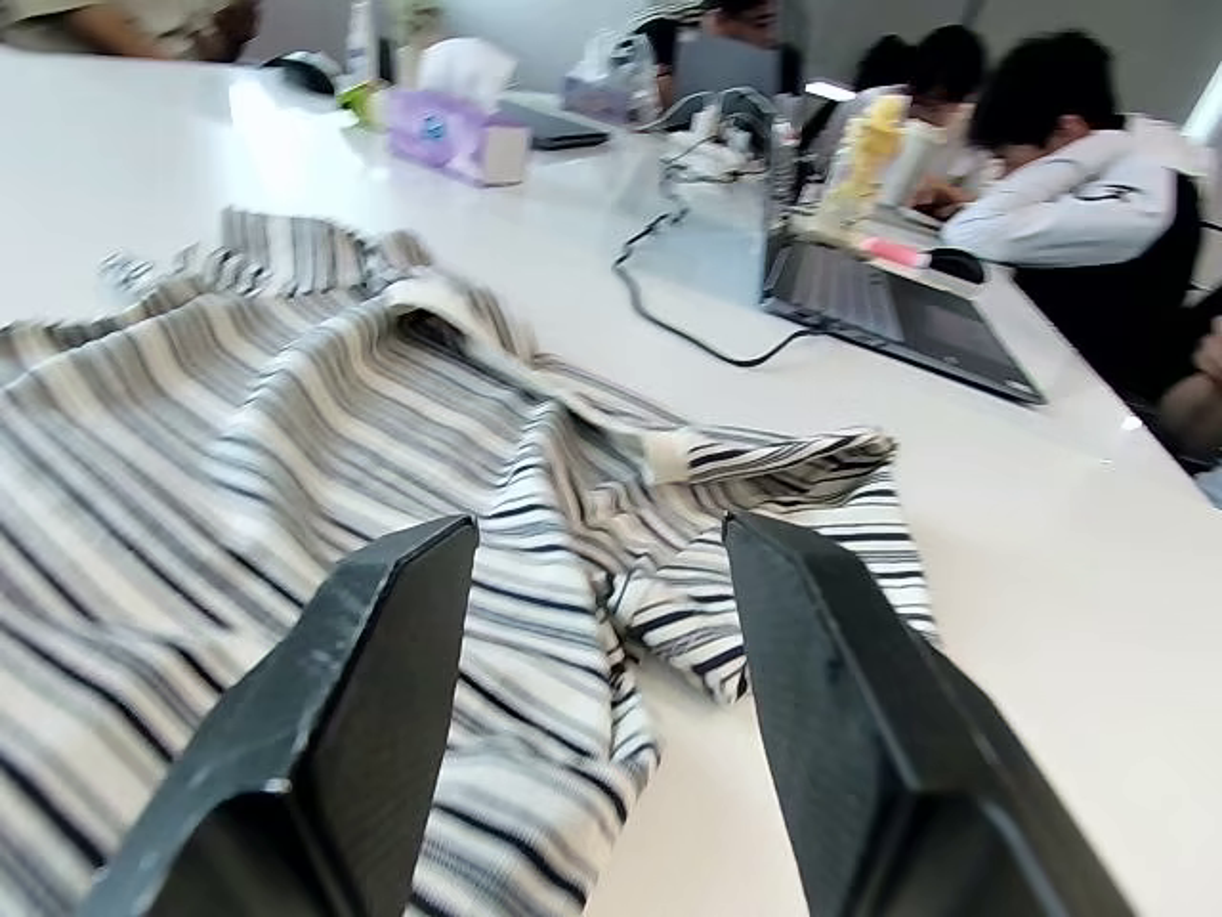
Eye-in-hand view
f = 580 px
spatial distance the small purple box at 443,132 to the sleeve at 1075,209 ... 106.0cm
